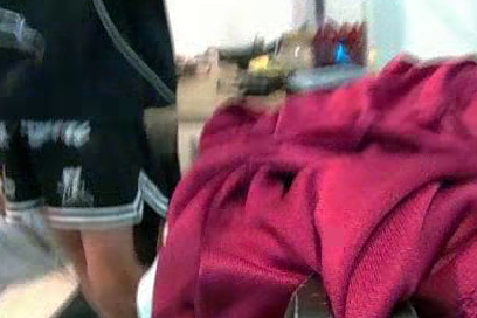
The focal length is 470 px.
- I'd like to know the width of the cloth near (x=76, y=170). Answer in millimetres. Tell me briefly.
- The estimated width of the cloth near (x=76, y=170) is 203 millimetres.
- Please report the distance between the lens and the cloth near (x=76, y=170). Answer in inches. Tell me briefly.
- Seen from the camera, the cloth near (x=76, y=170) lies at a depth of 34.4 inches.
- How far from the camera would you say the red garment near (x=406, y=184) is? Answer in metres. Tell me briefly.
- The red garment near (x=406, y=184) has a depth from the camera of 0.103 metres.
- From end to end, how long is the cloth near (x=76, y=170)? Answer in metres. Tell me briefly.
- Lengthwise, the cloth near (x=76, y=170) comes in at around 0.290 metres.
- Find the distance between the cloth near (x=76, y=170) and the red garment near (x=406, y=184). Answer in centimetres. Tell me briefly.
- The estimated distance from the red garment near (x=406, y=184) to the cloth near (x=76, y=170) is 89.3 centimetres.
